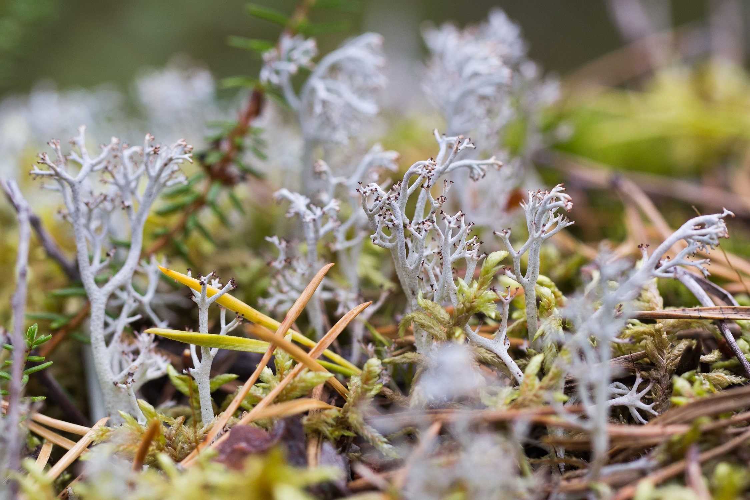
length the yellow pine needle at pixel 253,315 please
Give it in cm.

Looks like 4 cm.

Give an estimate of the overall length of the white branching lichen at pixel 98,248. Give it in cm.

It's 5 cm long.

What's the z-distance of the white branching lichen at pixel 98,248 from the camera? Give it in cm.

Maybe 10 cm.

